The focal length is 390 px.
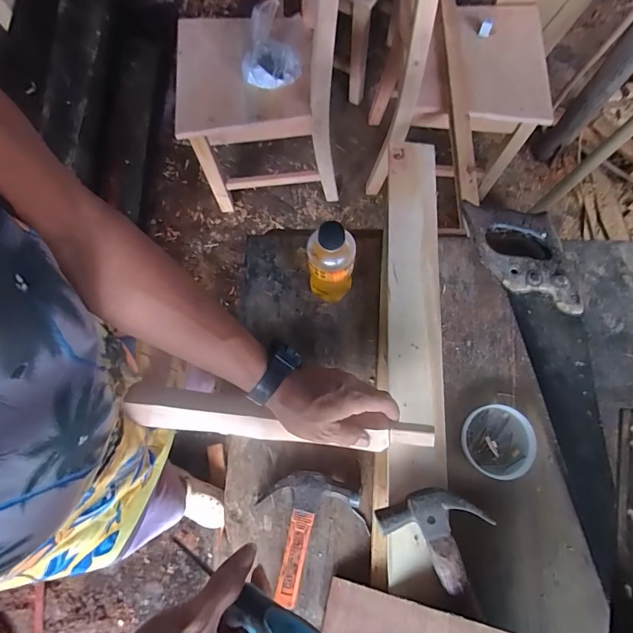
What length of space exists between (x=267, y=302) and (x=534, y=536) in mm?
469

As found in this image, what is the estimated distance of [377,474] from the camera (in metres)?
0.498

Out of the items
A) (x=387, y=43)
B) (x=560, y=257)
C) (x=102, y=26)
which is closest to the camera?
(x=560, y=257)

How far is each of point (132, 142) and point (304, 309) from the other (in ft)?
4.610

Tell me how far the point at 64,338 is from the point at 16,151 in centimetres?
13.3

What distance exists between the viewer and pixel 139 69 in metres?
1.570

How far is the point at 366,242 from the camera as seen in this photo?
1.992ft

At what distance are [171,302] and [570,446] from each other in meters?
0.532

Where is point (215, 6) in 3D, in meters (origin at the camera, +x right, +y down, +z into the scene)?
(-0.493, -1.518, 1.889)

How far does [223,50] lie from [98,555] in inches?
53.91

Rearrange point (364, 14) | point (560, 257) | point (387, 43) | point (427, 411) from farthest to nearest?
point (387, 43) > point (364, 14) > point (560, 257) > point (427, 411)

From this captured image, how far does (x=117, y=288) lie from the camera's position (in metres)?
0.360

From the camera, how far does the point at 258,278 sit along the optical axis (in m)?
0.599

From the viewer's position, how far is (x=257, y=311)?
0.586 metres

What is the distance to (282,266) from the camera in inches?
23.53

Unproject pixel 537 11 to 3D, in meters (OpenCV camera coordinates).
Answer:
(0.681, -0.942, 1.189)

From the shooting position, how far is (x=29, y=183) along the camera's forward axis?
259mm

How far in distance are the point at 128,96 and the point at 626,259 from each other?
177.7 centimetres

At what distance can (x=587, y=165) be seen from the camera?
1.232m

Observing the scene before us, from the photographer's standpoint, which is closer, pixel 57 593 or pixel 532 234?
pixel 532 234

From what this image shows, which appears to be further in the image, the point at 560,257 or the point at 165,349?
the point at 560,257

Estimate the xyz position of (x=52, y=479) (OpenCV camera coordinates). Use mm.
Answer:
(-210, 130, 307)

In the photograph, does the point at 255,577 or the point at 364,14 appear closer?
the point at 255,577
